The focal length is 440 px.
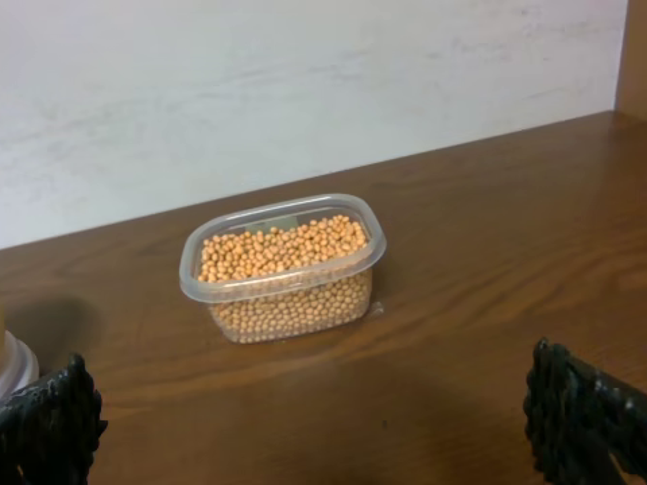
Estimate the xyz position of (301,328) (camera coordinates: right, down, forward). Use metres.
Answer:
(-0.018, 0.067, 0.344)

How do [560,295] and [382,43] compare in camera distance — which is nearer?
[560,295]

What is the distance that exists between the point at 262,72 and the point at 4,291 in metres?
0.403

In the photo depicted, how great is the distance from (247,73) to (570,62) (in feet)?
1.495

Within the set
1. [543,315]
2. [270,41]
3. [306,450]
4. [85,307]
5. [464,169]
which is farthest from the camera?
[464,169]

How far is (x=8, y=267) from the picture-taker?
53.7 cm

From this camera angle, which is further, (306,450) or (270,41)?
(270,41)

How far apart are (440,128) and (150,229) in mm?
426

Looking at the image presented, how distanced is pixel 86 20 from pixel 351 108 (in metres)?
0.332

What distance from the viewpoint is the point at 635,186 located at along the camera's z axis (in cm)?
47.7

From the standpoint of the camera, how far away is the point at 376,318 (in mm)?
359

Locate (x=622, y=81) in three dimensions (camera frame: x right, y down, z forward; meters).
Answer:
(0.440, -0.238, 0.660)

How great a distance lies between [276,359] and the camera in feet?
1.108

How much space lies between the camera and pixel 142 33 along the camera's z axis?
494 millimetres

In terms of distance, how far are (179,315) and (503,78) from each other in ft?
1.753

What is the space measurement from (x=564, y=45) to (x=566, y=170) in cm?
21.2

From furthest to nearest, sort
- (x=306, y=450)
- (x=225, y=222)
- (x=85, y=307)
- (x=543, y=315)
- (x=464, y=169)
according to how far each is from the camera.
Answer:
(x=464, y=169)
(x=85, y=307)
(x=225, y=222)
(x=543, y=315)
(x=306, y=450)

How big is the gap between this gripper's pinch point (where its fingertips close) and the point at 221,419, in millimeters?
228

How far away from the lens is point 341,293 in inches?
12.90

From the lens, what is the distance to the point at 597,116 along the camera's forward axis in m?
0.660

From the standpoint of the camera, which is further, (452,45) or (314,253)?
(452,45)

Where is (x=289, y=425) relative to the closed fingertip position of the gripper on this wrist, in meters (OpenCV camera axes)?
(-0.018, 0.085, 0.191)

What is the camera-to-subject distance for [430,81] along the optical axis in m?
0.600

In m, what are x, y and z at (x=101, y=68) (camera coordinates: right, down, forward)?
(-0.262, -0.206, 0.501)

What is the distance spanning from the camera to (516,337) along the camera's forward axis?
321 mm

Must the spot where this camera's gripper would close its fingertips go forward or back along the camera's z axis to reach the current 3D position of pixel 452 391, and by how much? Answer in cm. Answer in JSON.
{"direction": "forward", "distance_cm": 19.6}

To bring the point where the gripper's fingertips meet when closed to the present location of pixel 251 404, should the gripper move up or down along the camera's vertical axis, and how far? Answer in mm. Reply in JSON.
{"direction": "down", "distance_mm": 79}
